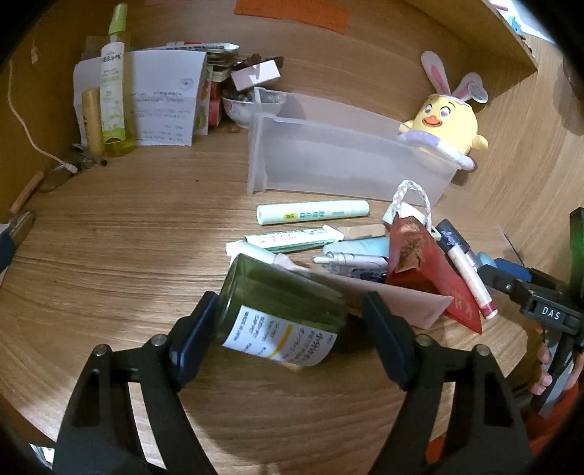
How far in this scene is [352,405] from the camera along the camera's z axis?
93mm

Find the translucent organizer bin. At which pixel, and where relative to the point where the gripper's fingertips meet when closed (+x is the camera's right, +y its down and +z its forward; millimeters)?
(347, 160), offset (53, -107, 70)

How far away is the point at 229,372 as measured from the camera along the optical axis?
97 millimetres

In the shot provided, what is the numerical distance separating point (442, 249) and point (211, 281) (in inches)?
8.75

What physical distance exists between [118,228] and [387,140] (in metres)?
0.25

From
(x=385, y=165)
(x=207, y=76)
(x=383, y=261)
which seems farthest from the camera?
(x=207, y=76)

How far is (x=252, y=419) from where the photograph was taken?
8.1 cm

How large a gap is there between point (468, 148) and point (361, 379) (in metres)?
0.45

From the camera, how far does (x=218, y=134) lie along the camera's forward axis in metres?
0.30

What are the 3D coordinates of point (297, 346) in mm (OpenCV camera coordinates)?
(3, 49, 92)

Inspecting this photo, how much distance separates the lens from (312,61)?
12.82 inches

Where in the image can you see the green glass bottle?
(281, 311)

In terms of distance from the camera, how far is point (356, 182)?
0.22 m

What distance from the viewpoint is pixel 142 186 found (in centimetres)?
18.8

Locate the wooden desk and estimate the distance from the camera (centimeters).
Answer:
[127, 255], 13.1 centimeters

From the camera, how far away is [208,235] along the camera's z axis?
0.16 metres

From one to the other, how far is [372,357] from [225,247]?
12.3cm

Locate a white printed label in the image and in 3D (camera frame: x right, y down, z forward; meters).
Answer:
(281, 344), at (-0.005, 0.046, 0.090)

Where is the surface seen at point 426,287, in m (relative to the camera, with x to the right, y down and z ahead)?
(0.084, 0.031, 0.120)

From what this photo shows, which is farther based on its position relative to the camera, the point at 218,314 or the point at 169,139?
the point at 169,139

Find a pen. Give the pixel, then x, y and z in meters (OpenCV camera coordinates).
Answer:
(467, 270), at (0.172, 0.033, 0.169)

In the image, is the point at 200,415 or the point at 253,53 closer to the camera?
the point at 200,415
